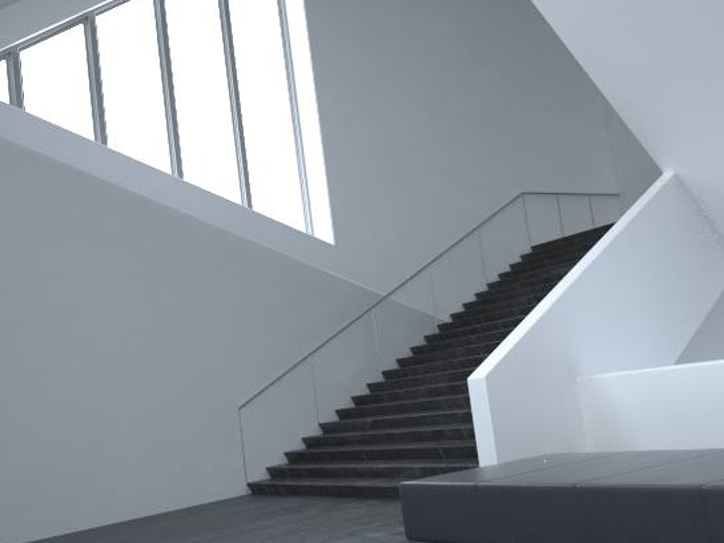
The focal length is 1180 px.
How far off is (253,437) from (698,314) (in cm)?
687

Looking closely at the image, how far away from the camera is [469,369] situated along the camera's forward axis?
669 inches

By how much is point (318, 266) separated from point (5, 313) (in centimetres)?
544

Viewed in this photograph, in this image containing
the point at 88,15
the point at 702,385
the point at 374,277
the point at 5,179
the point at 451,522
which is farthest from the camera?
the point at 374,277

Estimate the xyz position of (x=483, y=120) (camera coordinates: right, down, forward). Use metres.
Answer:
(2.41, -2.99, 23.12)

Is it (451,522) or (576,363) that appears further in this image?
(576,363)

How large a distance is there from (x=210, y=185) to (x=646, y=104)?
7.35 metres

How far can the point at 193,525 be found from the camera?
14.6m

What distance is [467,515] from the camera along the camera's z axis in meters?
8.49

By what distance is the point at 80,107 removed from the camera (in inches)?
702

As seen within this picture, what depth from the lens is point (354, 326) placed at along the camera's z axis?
20.0 metres

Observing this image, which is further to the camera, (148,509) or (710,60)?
(148,509)

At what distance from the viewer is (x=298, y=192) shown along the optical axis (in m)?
20.4

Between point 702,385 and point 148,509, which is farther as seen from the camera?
point 148,509

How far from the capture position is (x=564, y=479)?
25.3 feet

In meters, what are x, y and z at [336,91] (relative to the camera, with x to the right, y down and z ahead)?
(-0.45, -3.15, 20.54)

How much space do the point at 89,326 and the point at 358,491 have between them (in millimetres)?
4615

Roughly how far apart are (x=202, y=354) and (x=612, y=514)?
11.5m

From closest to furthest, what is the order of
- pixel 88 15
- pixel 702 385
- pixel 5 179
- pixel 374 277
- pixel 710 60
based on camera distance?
pixel 702 385 < pixel 710 60 < pixel 5 179 < pixel 88 15 < pixel 374 277

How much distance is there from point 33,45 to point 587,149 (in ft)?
41.1

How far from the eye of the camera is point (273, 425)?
18555 mm

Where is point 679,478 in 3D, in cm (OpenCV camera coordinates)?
(184, 120, 683)

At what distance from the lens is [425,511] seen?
29.6ft
